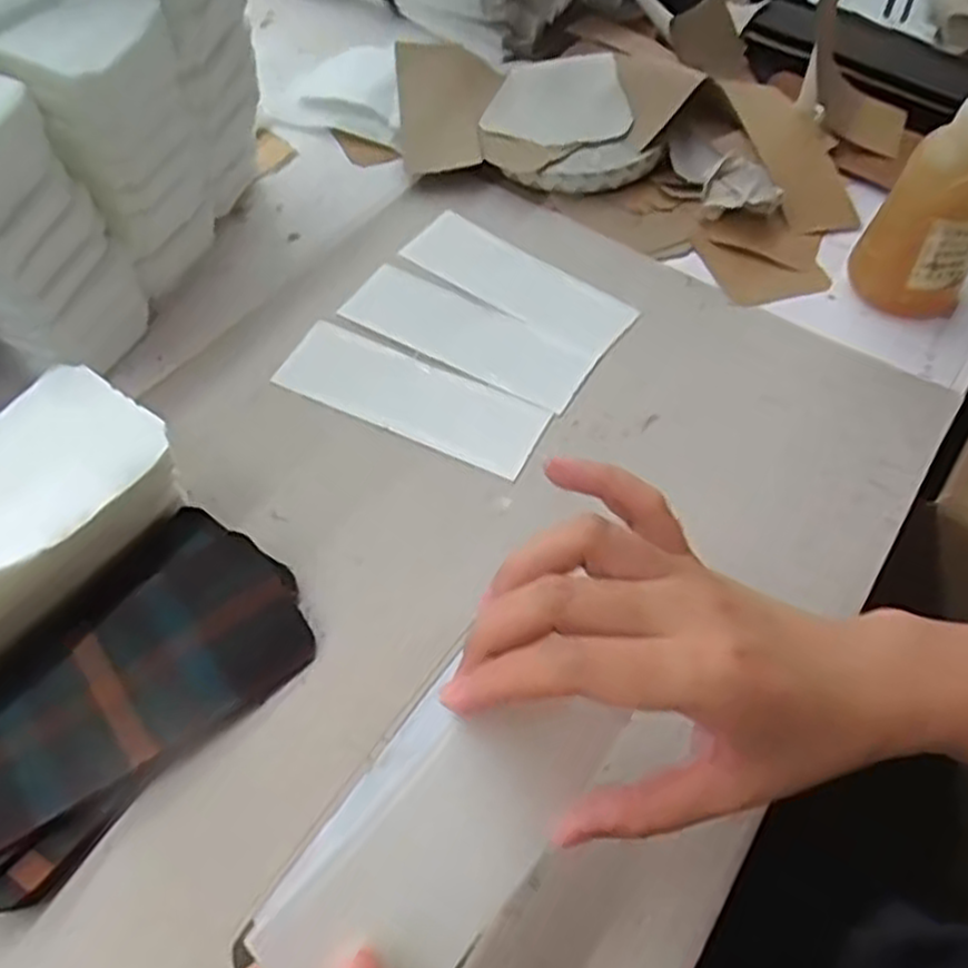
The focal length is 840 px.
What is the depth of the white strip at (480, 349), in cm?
49.1
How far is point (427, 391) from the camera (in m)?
0.46
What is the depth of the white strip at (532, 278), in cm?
52.3
